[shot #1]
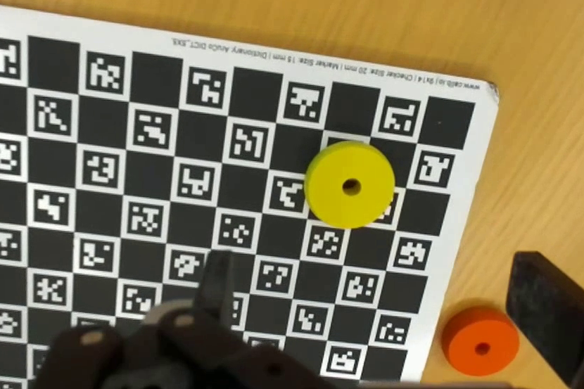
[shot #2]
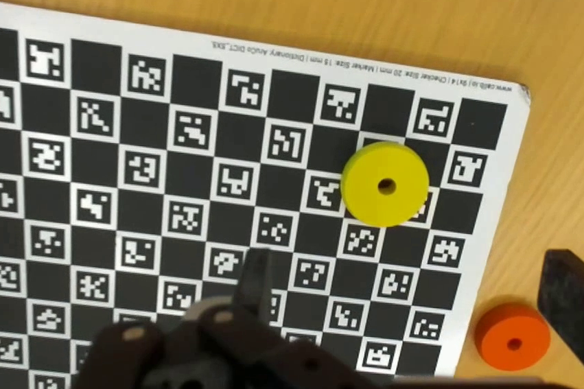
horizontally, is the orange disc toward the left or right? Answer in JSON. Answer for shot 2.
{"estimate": "right"}
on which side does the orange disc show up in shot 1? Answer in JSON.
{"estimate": "right"}
